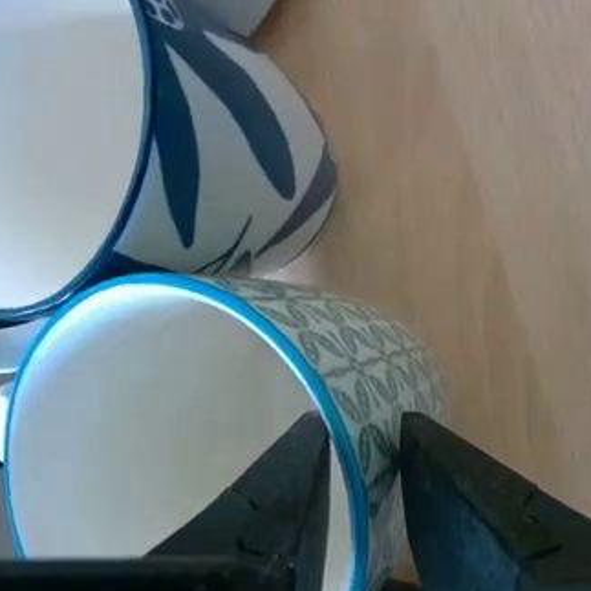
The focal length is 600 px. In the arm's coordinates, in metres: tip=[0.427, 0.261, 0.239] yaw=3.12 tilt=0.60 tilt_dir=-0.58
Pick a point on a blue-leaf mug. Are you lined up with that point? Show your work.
Blue-leaf mug: at (214, 163)
Going straight down, the gripper lands at: (481, 385)
Error right in the image ≈ -0.032 m
Error up in the image ≈ 0.053 m
Image right, in the arm's axes = (cos(yaw), sin(yaw)) = (cos(3.12), sin(3.12)) = (-1.000, 0.022)
Image up, in the arm's axes = (-sin(yaw), cos(yaw)) = (-0.022, -1.000)
Move = error right × image right + error up × image up = -0.032 × (-1.000, 0.022) + 0.053 × (-0.022, -1.000) = (0.031, -0.054) m
New position = tip + move = (0.427, 0.261) + (0.031, -0.054) = (0.458, 0.207) m
Distance to move = √(0.031² + (-0.054)²) = 0.062 m
Lined up (within 0.02 m)? 0.062 ≥ 0.02, so no
